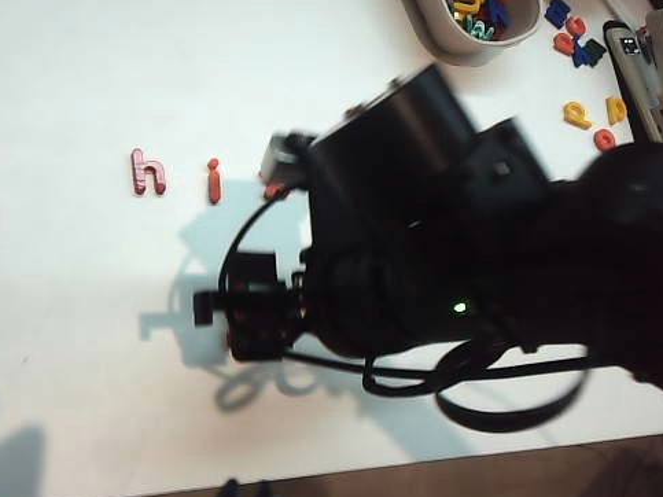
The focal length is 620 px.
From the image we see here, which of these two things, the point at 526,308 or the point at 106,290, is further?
the point at 106,290

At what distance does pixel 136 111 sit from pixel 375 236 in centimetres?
26.8

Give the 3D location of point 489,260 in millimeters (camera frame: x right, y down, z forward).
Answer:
(56, 4, 222)

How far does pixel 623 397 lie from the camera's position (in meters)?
0.560

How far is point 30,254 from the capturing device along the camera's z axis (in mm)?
381

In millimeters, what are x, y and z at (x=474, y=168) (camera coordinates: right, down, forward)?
(50, -28, 221)

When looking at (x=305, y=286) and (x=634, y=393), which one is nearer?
(x=305, y=286)

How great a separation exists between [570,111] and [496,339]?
47.8cm

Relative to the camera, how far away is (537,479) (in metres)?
1.388

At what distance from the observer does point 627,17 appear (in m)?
0.743

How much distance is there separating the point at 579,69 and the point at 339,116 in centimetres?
31.0

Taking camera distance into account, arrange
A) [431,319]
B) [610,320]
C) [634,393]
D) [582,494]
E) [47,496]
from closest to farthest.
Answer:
[610,320]
[431,319]
[47,496]
[634,393]
[582,494]

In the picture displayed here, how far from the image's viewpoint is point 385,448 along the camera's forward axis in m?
0.448

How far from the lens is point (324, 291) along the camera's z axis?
0.312 m

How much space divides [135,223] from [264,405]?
0.495 ft

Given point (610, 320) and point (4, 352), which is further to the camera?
point (4, 352)

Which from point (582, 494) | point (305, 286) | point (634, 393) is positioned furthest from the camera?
point (582, 494)

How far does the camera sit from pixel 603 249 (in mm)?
193

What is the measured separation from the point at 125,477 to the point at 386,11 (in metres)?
0.444

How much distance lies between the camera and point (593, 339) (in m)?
0.197

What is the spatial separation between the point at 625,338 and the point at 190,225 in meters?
0.309

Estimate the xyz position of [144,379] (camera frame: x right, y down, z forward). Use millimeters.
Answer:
(-118, 83, 390)

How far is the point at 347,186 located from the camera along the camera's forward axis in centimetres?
23.4
